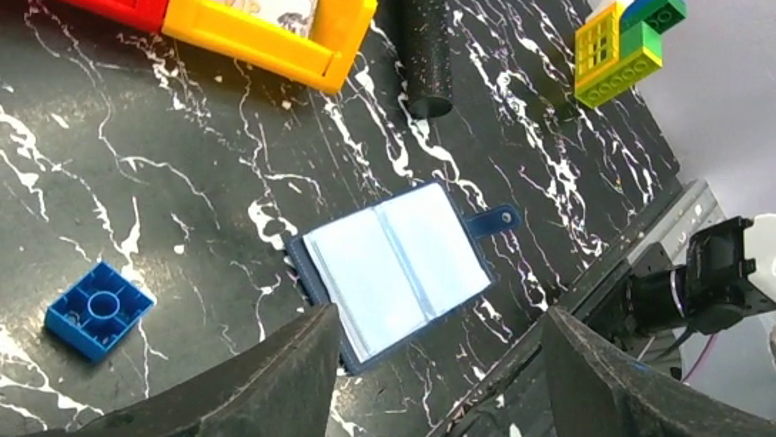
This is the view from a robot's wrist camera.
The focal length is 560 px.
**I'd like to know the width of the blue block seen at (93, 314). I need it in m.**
0.040

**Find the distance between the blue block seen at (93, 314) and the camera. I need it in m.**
0.261

